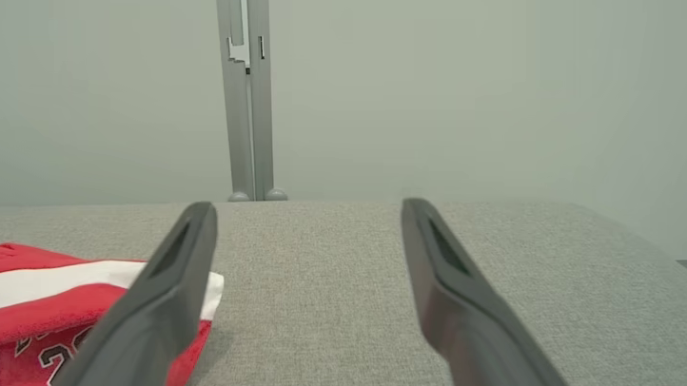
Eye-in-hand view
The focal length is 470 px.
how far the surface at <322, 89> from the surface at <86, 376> Roughly 72.4 cm.
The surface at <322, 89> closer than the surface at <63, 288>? No.
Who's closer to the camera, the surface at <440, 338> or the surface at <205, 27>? The surface at <440, 338>.
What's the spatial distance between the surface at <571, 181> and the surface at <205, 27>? Roughly 67.9 cm.
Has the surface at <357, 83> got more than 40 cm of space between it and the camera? Yes.
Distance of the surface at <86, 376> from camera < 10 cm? Yes.
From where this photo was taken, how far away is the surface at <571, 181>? Roughly 87.7 cm.
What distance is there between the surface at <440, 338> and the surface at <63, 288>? Roughly 22.9 cm.
